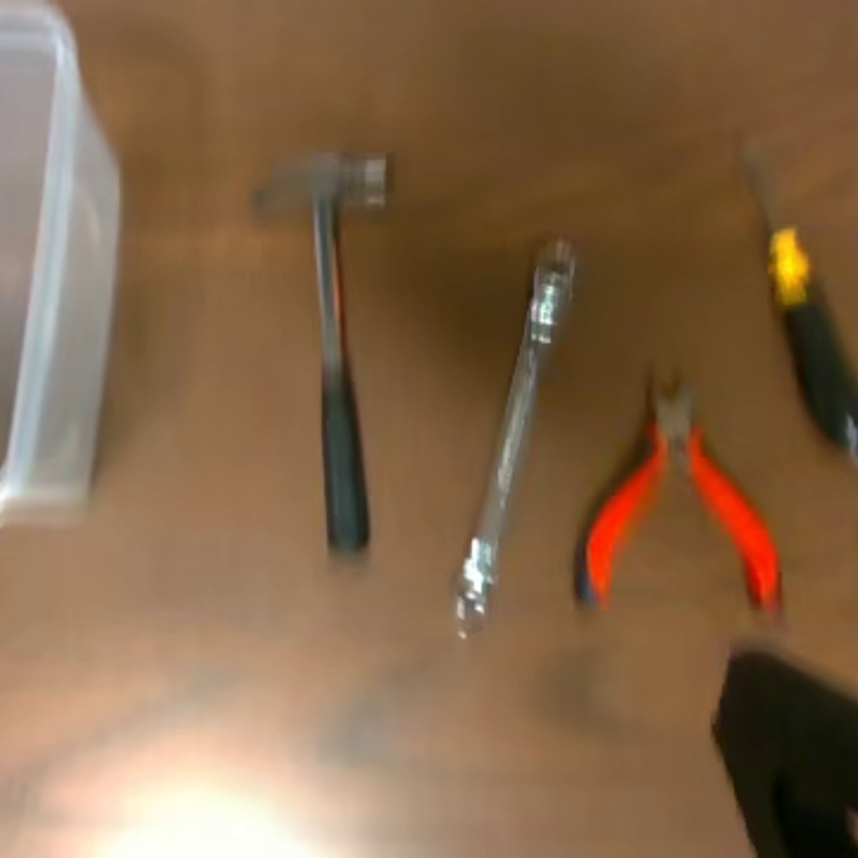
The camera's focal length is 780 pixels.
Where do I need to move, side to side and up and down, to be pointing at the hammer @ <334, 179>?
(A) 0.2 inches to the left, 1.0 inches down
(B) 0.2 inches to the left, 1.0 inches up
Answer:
(B)
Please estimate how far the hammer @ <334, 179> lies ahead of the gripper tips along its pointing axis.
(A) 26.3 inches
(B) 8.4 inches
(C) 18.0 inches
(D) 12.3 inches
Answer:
(D)
